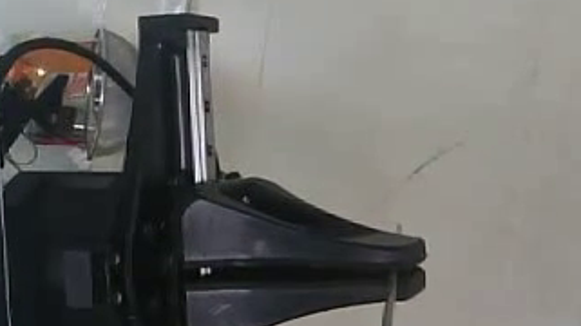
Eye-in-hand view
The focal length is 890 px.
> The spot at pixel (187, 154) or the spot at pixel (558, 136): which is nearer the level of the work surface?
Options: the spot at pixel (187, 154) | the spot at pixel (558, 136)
the spot at pixel (558, 136)
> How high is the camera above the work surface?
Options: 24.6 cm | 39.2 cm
24.6 cm
